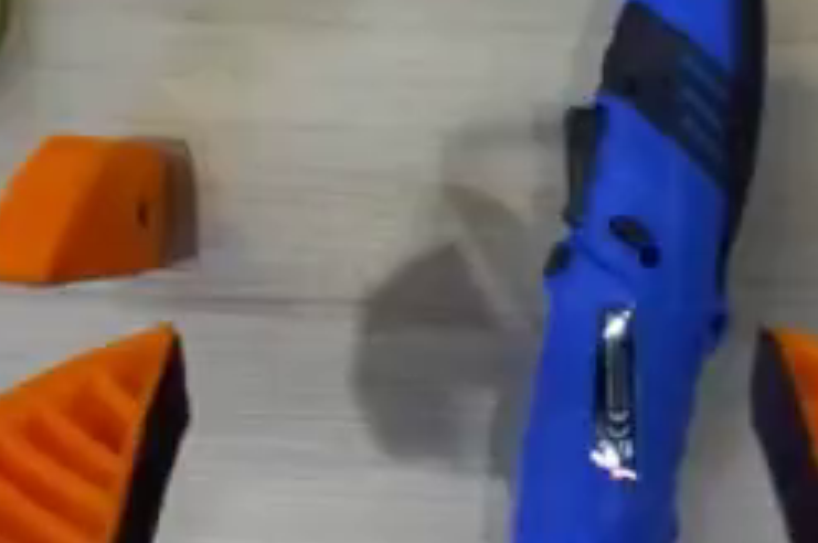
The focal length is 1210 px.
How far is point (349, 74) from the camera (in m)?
0.376
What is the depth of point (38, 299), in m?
0.388
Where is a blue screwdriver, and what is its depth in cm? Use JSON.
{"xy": [667, 124], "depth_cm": 33.5}
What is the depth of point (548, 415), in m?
0.344
